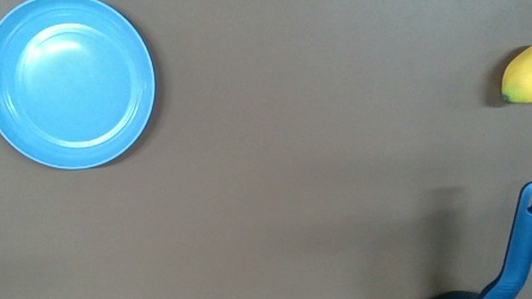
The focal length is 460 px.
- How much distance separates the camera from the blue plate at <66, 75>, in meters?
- 0.540 meters or so.
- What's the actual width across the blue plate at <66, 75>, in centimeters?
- Roughly 20.1 centimeters.
